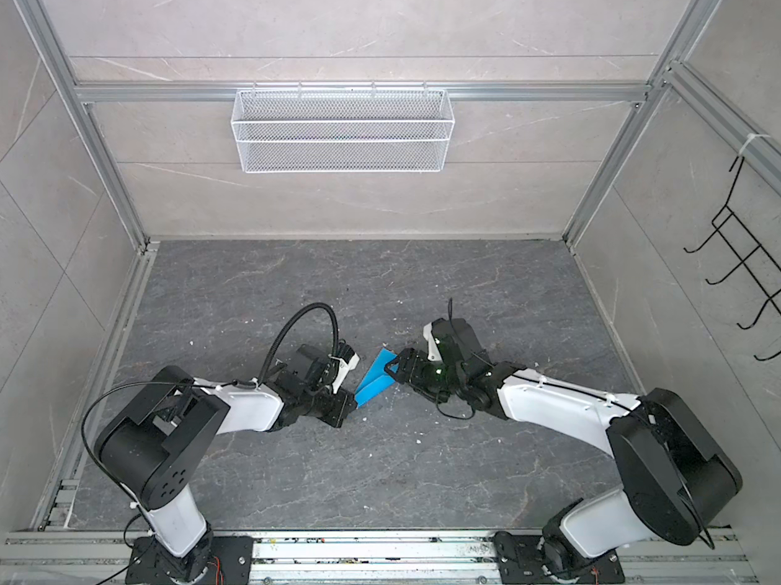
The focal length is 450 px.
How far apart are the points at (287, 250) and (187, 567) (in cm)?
74.8
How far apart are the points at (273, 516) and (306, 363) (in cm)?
28.8
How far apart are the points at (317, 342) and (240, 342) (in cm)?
17.6
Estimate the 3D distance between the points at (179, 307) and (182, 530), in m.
0.577
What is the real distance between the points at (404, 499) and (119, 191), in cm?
95.0
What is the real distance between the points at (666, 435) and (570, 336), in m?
0.568
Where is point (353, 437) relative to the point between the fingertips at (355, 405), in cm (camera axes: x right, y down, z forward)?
-0.5, 5.3, -3.2
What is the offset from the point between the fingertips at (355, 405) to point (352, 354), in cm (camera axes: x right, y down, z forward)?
-0.8, -11.4, -5.3
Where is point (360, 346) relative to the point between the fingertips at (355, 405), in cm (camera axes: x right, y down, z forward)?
1.5, -10.6, 9.8
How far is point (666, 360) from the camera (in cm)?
95.2
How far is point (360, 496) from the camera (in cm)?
81.9
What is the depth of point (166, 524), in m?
0.562
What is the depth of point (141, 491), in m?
0.458
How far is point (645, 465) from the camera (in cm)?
44.3
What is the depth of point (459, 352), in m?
0.713
